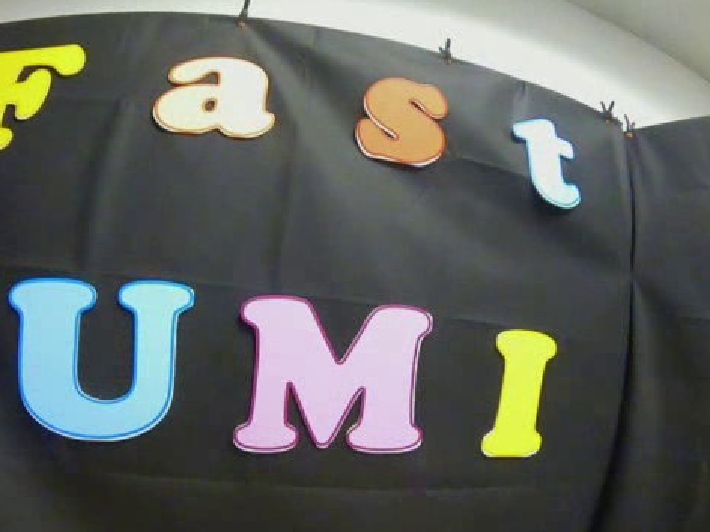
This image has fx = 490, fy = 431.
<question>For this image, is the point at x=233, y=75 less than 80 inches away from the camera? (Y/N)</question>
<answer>Y</answer>
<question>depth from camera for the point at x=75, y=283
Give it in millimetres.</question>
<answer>732 millimetres</answer>
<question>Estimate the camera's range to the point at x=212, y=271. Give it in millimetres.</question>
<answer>803 millimetres</answer>
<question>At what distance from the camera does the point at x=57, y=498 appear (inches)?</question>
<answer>24.5 inches</answer>
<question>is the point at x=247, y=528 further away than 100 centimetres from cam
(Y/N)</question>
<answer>N</answer>
